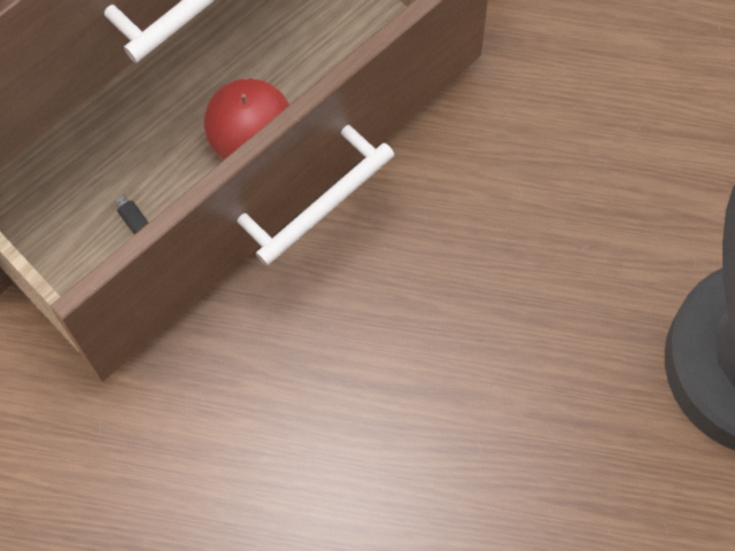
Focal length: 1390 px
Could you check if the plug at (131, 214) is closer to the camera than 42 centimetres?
No.
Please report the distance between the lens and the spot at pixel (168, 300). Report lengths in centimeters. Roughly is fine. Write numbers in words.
Eighty-nine centimetres.
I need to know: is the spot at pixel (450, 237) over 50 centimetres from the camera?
Yes.
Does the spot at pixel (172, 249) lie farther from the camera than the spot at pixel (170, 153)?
No.
